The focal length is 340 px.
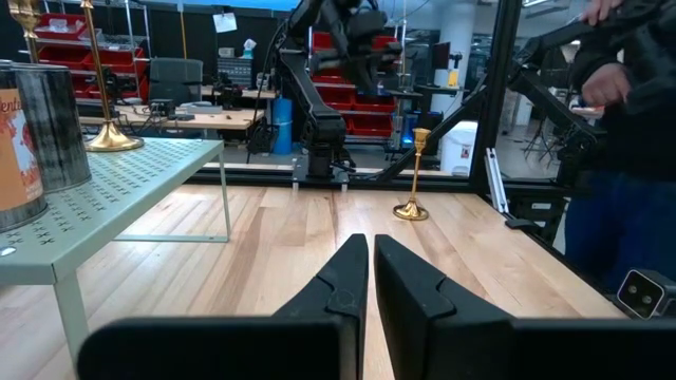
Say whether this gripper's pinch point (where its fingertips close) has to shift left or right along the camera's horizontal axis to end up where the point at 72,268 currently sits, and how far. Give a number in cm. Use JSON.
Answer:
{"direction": "left", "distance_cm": 15.0}

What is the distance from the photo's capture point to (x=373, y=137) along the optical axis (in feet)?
11.95

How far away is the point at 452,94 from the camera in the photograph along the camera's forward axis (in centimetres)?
325.8

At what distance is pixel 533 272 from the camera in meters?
0.47

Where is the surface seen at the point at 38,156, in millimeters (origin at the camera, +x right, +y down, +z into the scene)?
(-218, -27, 243)

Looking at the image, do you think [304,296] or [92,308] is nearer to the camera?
[304,296]

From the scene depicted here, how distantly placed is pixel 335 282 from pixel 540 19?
466.9cm

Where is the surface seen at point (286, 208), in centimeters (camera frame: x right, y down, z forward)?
(-10.2, 2.8, 64.4)

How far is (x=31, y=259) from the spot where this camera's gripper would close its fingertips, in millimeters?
173

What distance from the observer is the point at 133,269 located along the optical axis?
1.406 ft

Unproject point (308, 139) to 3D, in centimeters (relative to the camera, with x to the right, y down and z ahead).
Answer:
(-6.8, -11.5, 73.0)

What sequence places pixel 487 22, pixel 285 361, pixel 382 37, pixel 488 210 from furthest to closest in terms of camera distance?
pixel 487 22, pixel 488 210, pixel 382 37, pixel 285 361

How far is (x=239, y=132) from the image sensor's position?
7.831 feet

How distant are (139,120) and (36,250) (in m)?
2.00

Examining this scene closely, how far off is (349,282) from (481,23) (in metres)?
4.22

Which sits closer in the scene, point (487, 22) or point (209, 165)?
point (209, 165)

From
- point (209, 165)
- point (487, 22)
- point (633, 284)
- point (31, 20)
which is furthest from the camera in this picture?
point (487, 22)

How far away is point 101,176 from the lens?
29.2 centimetres

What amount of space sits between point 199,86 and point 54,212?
2.50 m

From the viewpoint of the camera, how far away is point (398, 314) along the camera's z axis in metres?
0.08

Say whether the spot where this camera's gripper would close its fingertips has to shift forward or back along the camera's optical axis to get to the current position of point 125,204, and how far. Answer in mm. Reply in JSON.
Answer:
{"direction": "forward", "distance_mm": 127}

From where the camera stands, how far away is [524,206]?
78.8 cm

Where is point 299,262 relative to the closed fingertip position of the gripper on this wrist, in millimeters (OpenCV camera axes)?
(-67, 75, 357)

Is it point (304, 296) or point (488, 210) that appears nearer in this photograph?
point (304, 296)

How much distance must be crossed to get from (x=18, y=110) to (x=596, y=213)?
3.341ft

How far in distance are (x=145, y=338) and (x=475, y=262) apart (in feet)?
1.68

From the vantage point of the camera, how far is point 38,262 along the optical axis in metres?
0.16
